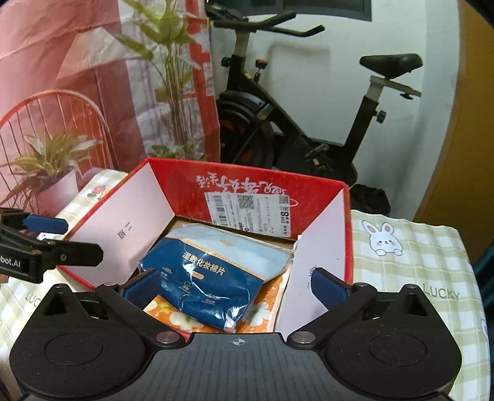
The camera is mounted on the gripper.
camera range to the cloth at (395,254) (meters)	0.33
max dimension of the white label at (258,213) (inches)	5
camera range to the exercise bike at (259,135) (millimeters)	1026
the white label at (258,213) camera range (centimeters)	34
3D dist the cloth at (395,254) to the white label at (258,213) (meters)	0.26
